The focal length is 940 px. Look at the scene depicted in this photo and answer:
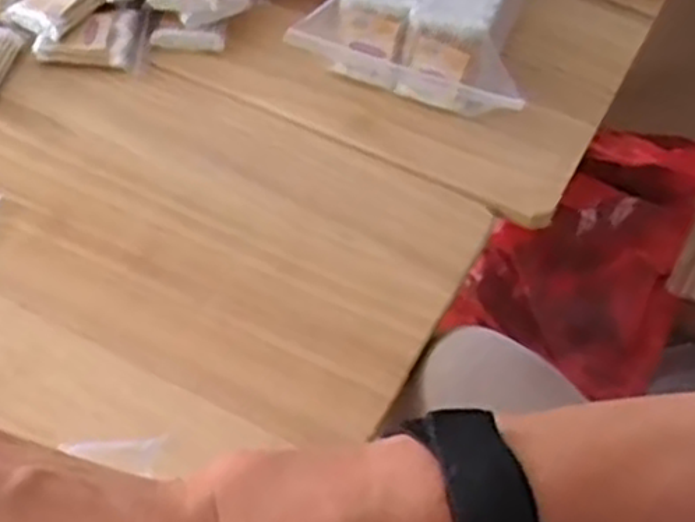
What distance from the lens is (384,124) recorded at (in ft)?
2.32

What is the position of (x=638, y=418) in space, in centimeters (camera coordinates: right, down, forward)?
(8.7, 4.7, 28.6)

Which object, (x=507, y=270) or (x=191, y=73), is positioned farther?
(x=507, y=270)

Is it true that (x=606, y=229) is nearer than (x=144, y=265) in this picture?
No

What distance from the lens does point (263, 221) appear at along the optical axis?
0.65 meters

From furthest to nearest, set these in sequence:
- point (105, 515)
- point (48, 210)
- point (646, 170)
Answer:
point (646, 170) → point (48, 210) → point (105, 515)

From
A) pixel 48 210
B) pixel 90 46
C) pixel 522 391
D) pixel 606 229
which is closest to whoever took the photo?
pixel 522 391

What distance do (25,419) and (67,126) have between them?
250 mm

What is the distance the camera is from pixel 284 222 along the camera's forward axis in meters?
0.65

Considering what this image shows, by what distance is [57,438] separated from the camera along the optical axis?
21.40 inches

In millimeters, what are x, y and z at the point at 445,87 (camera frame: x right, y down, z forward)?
(73, -129, 699)

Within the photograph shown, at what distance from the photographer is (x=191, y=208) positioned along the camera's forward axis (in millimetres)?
653

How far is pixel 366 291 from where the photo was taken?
0.62 metres

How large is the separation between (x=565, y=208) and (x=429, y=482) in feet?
2.87

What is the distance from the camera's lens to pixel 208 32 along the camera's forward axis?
75.7cm

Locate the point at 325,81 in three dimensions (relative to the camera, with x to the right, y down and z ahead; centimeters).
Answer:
(-1.7, -13.9, 72.6)

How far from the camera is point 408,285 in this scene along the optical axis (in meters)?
0.62

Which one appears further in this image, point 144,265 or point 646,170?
point 646,170

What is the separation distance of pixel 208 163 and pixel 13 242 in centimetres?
14.9

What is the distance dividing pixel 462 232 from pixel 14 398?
0.31 metres

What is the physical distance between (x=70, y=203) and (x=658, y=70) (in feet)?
2.76

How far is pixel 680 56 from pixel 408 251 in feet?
2.33

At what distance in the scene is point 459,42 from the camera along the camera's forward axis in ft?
2.22
